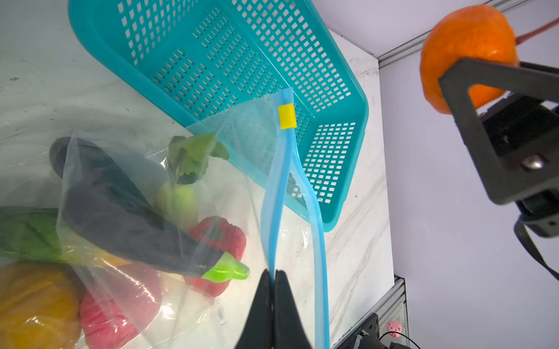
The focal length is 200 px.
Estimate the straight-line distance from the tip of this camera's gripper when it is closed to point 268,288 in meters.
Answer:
0.01

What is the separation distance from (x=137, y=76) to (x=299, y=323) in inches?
7.49

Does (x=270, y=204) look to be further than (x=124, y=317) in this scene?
No

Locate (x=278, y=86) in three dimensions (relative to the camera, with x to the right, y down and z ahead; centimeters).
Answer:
(0.8, -15.4, 37.9)

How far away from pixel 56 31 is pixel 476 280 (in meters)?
0.96

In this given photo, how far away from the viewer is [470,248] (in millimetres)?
554

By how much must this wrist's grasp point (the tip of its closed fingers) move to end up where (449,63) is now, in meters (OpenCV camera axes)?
(0.105, -0.111, 0.023)

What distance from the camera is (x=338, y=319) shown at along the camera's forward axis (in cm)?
46.1

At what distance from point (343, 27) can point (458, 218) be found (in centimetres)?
59.9

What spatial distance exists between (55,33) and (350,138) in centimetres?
41.1

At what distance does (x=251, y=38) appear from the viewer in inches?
13.44

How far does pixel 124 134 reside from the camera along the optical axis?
0.767ft

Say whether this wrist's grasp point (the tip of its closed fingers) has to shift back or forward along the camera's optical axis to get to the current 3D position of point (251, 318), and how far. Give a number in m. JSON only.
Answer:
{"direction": "back", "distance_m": 0.027}

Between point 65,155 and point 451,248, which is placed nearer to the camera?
point 65,155

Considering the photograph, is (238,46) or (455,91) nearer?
(455,91)

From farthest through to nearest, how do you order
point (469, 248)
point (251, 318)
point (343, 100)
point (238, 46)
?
point (469, 248) > point (343, 100) > point (238, 46) > point (251, 318)

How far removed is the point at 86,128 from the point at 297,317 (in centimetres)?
27.3

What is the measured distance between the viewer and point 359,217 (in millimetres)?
538

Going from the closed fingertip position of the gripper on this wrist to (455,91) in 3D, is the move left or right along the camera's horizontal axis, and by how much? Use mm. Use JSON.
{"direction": "right", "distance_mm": 106}

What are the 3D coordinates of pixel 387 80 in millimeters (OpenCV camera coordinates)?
(383, -290, 666)

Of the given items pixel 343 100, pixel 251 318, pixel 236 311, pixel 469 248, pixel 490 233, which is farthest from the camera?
pixel 469 248

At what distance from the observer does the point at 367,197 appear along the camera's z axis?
22.51 inches

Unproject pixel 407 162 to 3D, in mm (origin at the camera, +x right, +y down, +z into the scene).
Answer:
(440, -29, 648)

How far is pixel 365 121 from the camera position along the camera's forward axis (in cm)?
37.5

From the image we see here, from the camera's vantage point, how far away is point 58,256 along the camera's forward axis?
16.6 centimetres

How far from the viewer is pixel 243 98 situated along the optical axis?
332mm
